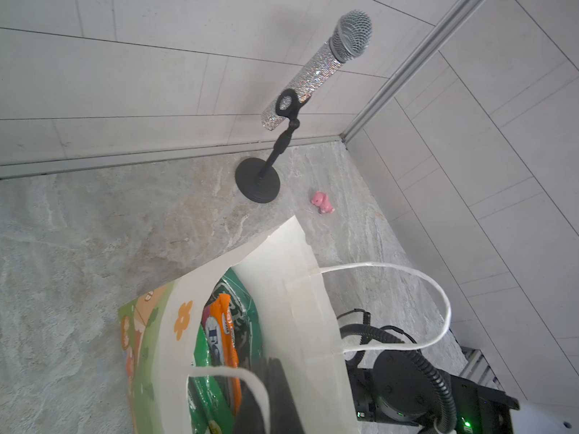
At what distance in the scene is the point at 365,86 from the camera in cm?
72.5

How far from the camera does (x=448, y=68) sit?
2.160 ft

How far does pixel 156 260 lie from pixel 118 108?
0.819ft

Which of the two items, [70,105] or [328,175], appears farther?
[328,175]

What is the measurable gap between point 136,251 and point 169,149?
0.229 meters

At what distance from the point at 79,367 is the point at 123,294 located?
10.3cm

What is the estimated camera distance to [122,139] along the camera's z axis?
442 mm

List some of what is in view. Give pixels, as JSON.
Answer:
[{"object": "white cord handle", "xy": [229, 371]}]

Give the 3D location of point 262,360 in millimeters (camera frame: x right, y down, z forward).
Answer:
(-20, 94, 163)

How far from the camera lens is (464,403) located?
0.971 ft

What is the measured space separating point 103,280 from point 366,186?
73.3cm

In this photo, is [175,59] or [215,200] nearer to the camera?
[175,59]

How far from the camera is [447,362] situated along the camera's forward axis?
2.174 feet

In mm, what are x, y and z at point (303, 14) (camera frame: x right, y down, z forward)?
(20, -319, 433)

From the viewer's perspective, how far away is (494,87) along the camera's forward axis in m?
0.607

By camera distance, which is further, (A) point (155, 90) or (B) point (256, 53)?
(B) point (256, 53)

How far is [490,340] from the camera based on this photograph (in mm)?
699

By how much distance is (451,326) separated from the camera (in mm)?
762
